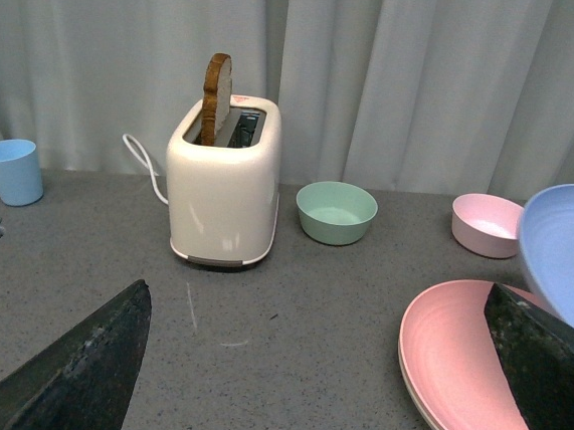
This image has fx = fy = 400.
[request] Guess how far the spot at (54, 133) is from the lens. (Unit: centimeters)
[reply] ~69.3 cm.
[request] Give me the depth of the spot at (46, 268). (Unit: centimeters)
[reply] ~49.7 cm.
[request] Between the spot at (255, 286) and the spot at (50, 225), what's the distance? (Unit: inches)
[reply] ~12.8 in.
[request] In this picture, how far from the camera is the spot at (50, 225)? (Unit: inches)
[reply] ~22.6 in.
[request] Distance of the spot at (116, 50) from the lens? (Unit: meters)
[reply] ~0.623 m.
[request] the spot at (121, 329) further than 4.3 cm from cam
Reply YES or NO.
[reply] YES.
